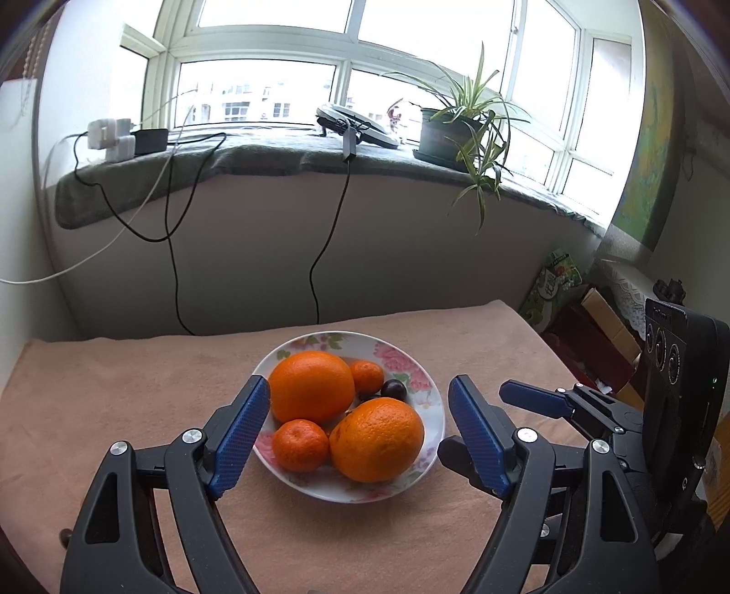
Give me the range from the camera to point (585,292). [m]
0.656 m

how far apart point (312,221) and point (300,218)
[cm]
2.1 cm

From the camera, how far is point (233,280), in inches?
16.2 in

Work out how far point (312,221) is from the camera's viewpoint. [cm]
40.9 cm

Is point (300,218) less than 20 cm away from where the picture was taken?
nope

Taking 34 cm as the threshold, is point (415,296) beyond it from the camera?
yep

